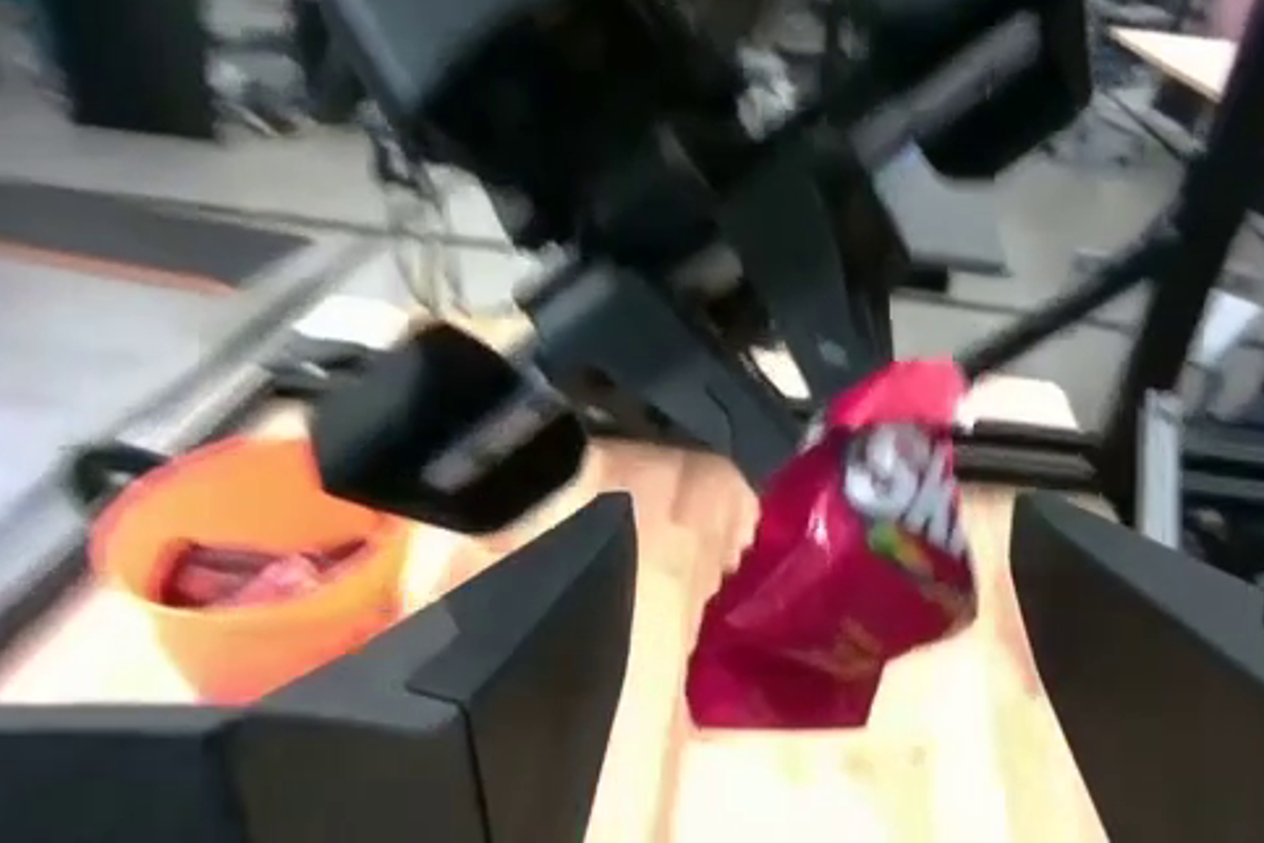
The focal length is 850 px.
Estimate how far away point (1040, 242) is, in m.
3.50
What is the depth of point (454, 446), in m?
0.19
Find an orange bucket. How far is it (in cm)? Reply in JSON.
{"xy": [234, 498], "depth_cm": 50.1}
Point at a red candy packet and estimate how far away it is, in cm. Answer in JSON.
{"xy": [843, 592], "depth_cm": 12.3}
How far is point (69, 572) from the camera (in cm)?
54.2
